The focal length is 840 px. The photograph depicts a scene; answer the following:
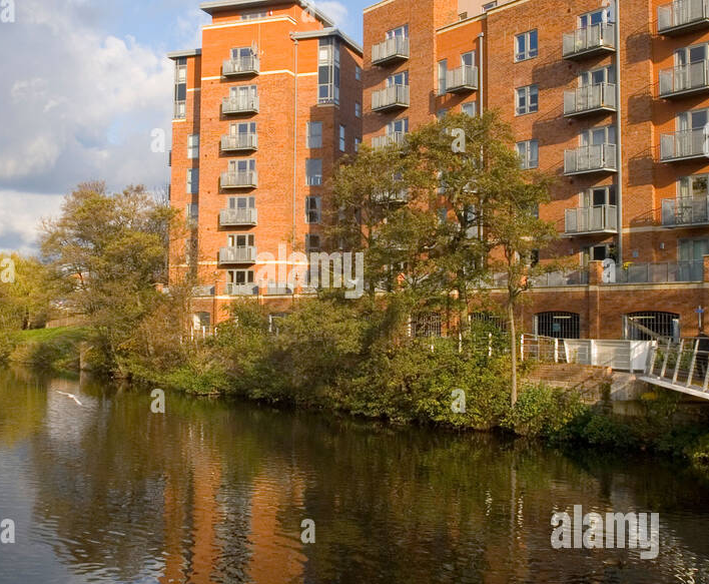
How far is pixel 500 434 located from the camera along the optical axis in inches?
1170

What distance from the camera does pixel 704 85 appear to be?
3425 centimetres

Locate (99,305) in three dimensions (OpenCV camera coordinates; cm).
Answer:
(-1563, 80, 5038)

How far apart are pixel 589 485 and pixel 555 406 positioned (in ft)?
23.5

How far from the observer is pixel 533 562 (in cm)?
1489

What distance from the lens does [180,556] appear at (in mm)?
14673

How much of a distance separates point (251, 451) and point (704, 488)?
13.1m

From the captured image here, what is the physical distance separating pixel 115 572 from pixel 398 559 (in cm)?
492

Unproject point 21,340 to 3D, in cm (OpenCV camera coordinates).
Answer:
(-2670, 385, 6548)

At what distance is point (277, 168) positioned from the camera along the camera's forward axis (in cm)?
5726

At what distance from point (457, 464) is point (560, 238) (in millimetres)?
18005

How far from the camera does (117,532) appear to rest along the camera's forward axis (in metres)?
16.1

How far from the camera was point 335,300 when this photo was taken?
3408 centimetres

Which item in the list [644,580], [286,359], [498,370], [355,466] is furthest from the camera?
[286,359]

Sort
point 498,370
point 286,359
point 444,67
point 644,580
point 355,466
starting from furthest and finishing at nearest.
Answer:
point 444,67 > point 286,359 > point 498,370 > point 355,466 > point 644,580

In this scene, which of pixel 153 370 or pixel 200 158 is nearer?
pixel 153 370

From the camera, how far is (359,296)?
109 ft

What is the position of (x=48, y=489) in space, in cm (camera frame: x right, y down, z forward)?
(-741, 478, 1971)

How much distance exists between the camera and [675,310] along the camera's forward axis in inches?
1319

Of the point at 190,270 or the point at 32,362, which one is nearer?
the point at 190,270

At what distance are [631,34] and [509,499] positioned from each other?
25504 mm

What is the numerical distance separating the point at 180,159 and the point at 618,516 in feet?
166

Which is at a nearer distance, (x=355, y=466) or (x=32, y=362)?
(x=355, y=466)
